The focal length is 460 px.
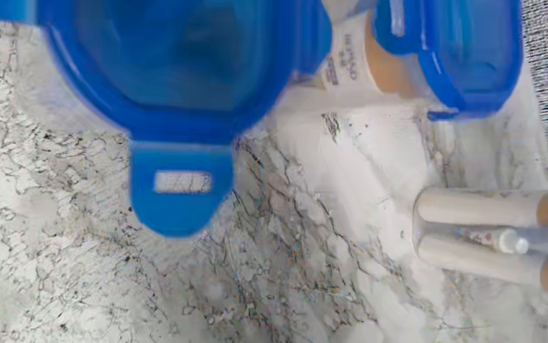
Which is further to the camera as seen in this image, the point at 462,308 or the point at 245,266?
the point at 462,308

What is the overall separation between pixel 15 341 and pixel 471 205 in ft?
1.13

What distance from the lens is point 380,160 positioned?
415mm

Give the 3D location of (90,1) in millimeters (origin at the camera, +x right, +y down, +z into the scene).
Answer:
(-48, -42, 116)

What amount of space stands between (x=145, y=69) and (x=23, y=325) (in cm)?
17.9

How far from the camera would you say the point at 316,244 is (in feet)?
1.20

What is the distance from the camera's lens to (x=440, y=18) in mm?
211

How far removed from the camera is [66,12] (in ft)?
0.36

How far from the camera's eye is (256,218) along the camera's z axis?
331 mm

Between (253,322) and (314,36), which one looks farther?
(253,322)

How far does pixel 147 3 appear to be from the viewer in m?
0.13

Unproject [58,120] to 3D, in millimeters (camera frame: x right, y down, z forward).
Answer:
(-120, -27, 246)

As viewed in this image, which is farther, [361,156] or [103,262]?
[361,156]

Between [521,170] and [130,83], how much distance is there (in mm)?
559

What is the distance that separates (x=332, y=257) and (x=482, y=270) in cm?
11.8

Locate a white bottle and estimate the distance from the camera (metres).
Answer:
(352, 69), 0.251 metres

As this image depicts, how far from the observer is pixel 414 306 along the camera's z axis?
443 millimetres

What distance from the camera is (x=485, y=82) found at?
9.34 inches
